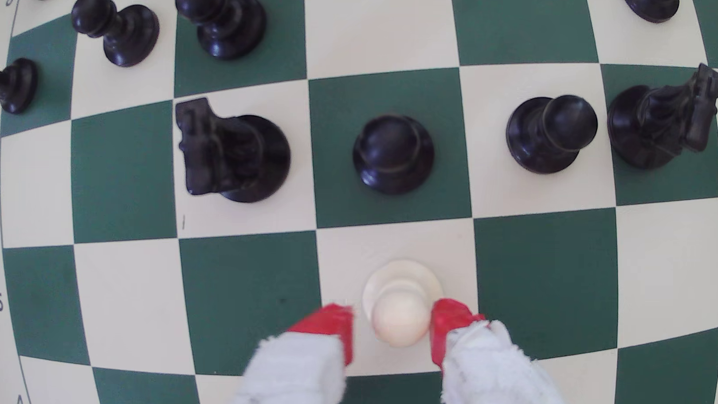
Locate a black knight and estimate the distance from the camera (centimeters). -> (229, 151), 11 centimeters
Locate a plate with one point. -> I can't see the plate here.
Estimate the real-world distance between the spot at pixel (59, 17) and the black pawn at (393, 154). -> It comes to 12 centimeters.
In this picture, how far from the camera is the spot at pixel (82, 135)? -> 14 centimeters from the camera.
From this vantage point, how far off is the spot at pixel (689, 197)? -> Its depth is about 12 centimeters.
